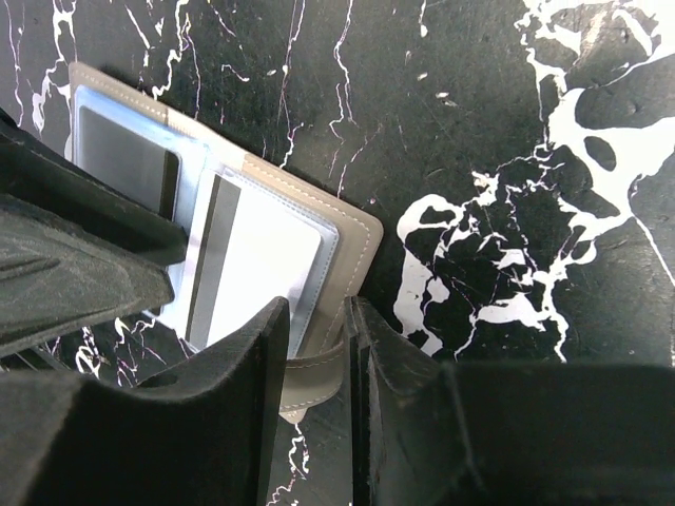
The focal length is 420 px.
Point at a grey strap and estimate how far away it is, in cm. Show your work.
Pixel: (317, 375)
Opposite edges: (304, 358), (321, 402)
Apparent size = √((321 - 304)² + (402 - 358)²) = 47 px
True size ≈ 1.8 cm
Distance from the camera = focal length × true size / apparent size = 420 × 1.8 / 47 = 16.1 cm
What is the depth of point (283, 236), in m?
0.152
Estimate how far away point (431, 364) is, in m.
0.084
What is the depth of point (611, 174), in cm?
10.2
